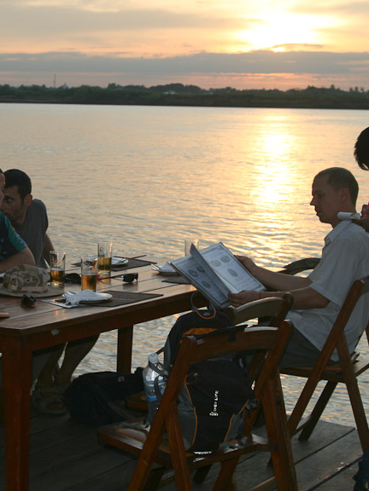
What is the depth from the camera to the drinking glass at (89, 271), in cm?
345.5
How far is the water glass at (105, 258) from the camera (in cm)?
377.5
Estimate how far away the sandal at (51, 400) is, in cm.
405.5
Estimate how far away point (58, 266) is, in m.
3.604
